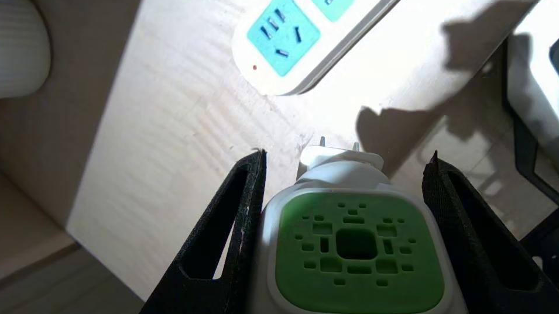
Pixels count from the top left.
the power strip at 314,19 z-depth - 205 millimetres
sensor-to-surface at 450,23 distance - 204 millimetres
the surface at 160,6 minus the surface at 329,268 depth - 208 millimetres
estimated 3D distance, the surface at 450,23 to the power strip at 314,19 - 75 millimetres
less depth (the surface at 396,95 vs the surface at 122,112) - The surface at 396,95
